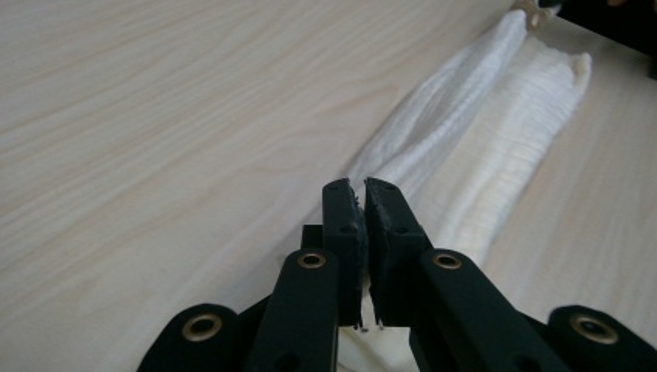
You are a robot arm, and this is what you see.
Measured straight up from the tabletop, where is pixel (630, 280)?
0.0 cm
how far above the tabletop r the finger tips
5.9 cm
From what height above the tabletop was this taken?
15.6 cm
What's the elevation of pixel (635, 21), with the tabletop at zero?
1.8 cm
